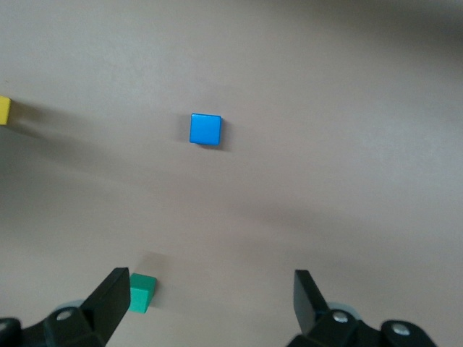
Along the gripper's pointing direction, how far is the fingertip plane from the blue block at x=205, y=130? I need it in centimeters. Round it. Number only.
32

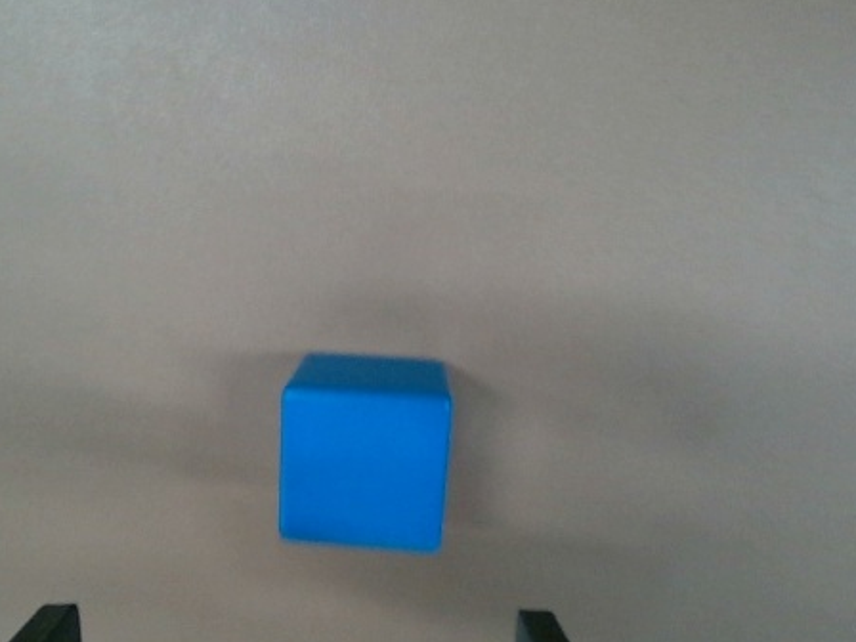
Along the gripper's pointing direction, how far is the fingertip plane from the blue block at x=363, y=417? I need it in centimeters. Round it. Number only.
6

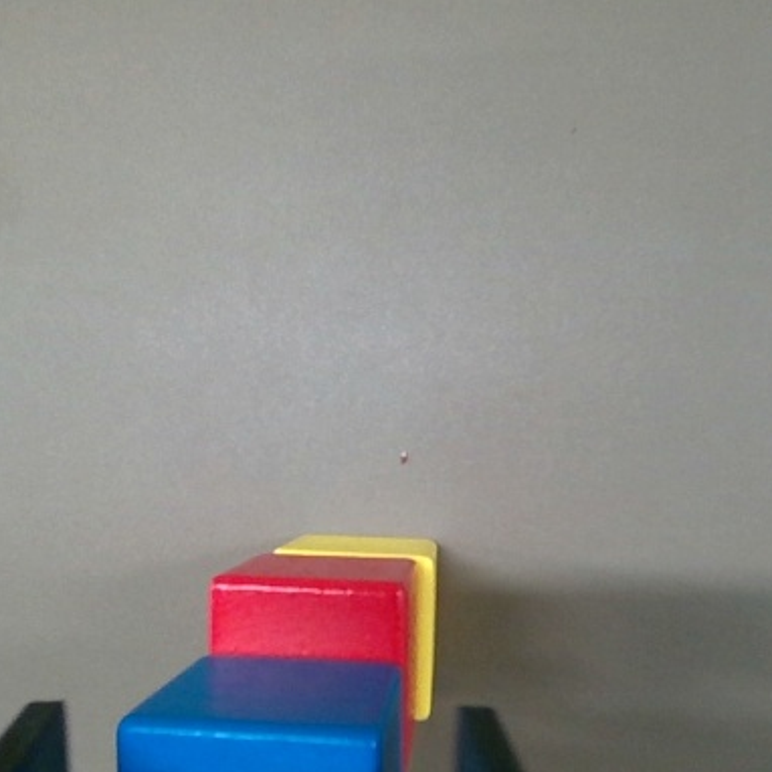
Along the gripper's pointing direction, how far is the fingertip plane from the red block at x=326, y=609? I need it in centimeters. Round it. Number only.
2

